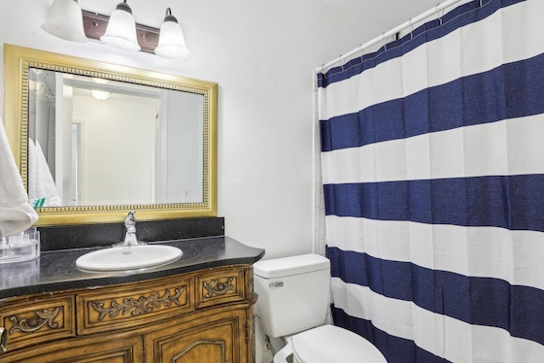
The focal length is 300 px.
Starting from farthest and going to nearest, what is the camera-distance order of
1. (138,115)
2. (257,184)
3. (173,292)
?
(257,184)
(138,115)
(173,292)

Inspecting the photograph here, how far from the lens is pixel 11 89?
1214 millimetres

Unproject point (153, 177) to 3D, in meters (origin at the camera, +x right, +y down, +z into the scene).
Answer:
(-0.60, -0.02, 1.52)

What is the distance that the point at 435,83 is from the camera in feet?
4.43

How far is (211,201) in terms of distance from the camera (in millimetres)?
1631

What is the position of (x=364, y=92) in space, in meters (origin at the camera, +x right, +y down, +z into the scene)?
(0.53, -0.50, 1.71)

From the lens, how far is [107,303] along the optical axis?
36.8 inches

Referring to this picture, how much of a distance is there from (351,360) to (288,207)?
36.0 inches

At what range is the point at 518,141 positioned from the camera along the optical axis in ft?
3.57

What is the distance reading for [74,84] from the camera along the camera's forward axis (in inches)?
53.0

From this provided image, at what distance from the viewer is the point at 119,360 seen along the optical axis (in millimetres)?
952

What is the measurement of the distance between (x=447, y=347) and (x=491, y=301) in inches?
12.2

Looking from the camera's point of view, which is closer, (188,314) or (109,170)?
(188,314)

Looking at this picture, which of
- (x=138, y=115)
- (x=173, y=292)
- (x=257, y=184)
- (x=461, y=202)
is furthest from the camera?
(x=257, y=184)

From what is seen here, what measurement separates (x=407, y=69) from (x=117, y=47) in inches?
54.2

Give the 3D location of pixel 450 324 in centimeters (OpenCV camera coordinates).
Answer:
(79, 63, 130)

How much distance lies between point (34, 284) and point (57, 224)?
50cm

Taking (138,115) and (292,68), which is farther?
(292,68)

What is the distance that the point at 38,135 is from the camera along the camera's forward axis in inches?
50.3

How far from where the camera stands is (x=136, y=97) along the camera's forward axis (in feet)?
4.88

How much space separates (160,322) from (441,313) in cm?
119

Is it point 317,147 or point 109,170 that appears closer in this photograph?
point 109,170

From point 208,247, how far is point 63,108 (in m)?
0.89
